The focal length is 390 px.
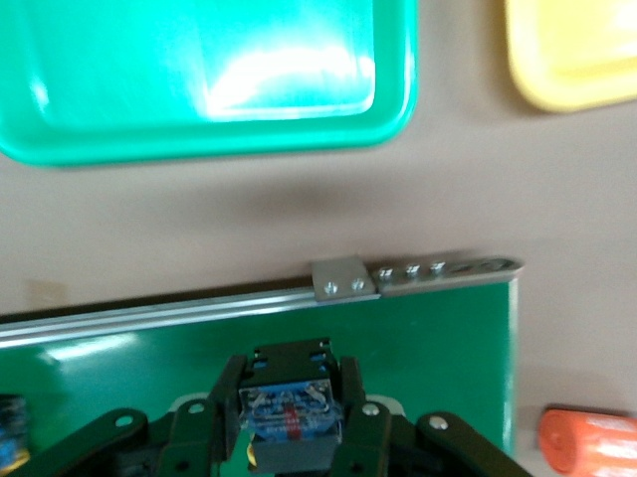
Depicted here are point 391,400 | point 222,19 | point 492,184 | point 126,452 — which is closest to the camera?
point 126,452

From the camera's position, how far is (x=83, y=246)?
265mm

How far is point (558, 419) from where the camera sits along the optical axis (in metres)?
0.301

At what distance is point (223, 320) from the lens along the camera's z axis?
20.5 centimetres

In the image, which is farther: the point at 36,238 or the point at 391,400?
the point at 36,238

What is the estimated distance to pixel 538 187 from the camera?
26.3 cm

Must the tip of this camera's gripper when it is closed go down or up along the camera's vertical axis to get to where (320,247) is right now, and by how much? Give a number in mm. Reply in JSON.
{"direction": "up", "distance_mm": 54}

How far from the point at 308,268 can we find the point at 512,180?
153 mm

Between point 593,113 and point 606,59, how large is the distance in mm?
33

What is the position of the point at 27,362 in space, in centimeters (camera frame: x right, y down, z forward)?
(-16.0, 6.6, 20.8)

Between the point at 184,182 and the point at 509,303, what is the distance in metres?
0.214

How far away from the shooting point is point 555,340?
0.296 metres

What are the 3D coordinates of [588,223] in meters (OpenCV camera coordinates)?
(0.190, -0.012, 0.271)

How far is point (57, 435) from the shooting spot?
22.0 cm

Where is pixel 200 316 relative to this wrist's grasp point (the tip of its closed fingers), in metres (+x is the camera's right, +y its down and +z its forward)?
(-0.054, -0.019, 0.043)

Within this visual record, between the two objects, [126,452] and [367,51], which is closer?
[126,452]

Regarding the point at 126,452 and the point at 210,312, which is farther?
the point at 210,312

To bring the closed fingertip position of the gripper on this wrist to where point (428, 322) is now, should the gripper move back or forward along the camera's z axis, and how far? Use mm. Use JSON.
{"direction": "forward", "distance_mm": 48}

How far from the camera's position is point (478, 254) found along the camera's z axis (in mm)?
275

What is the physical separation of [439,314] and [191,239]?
16.9cm

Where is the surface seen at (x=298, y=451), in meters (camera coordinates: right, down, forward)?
(-0.008, 0.074, 0.133)

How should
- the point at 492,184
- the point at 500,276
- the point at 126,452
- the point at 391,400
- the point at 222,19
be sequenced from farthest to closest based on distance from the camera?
the point at 492,184 → the point at 222,19 → the point at 500,276 → the point at 391,400 → the point at 126,452

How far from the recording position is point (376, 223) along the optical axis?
267 mm

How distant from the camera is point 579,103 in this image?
0.224 meters

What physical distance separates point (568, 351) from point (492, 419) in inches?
4.39

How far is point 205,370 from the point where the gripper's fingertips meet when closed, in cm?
7.3

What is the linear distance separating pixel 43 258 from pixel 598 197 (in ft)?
1.280
